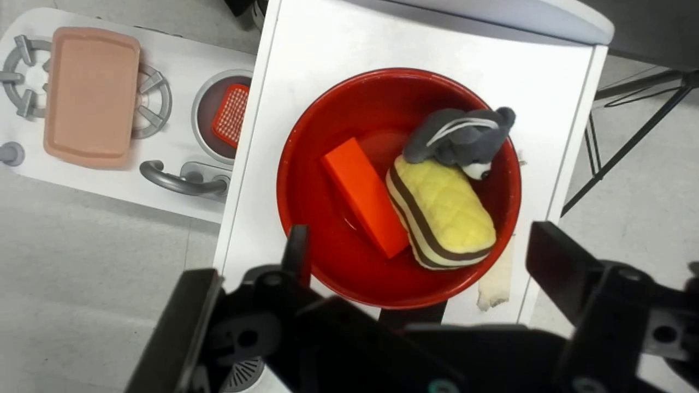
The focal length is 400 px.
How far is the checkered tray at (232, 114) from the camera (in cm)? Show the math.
Real span: about 10.4 cm
Opposite edges: (223, 140), (236, 84)
Apparent span = sqrt((236 - 223)^2 + (140 - 84)^2) = 57 px
Distance from the camera = focal length * real span / apparent span = 400 * 10.4 / 57 = 73.0 cm
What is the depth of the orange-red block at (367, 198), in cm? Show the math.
Real span: about 9.2 cm
Opposite edges: (336, 147), (401, 251)
Apparent span = sqrt((401 - 336)^2 + (251 - 147)^2) = 123 px
Distance from the camera = focal length * real span / apparent span = 400 * 9.2 / 123 = 29.9 cm
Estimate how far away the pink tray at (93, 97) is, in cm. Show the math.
Real span: about 23.2 cm
Opposite edges: (82, 166), (101, 29)
Apparent span = sqrt((101 - 82)^2 + (166 - 29)^2) = 138 px
Distance from the camera = focal length * real span / apparent span = 400 * 23.2 / 138 = 67.2 cm
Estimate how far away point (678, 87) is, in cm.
76.7
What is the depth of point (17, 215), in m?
1.220
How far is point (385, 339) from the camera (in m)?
0.086
